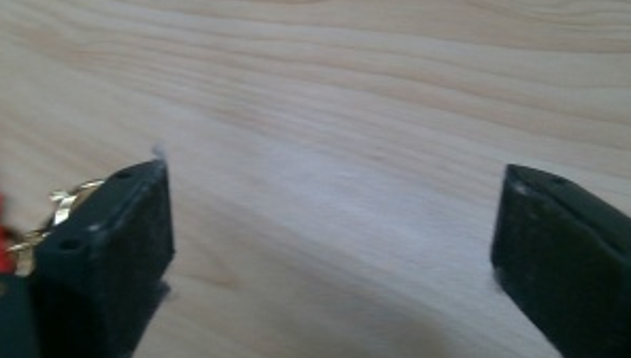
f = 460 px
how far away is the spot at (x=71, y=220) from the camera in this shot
2.8 inches.
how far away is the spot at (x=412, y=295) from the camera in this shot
5.1 inches.
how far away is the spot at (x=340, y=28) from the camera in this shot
7.0 inches.
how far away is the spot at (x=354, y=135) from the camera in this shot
6.1 inches.
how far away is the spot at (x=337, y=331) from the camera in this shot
4.9 inches.
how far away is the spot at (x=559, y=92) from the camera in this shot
6.4 inches.
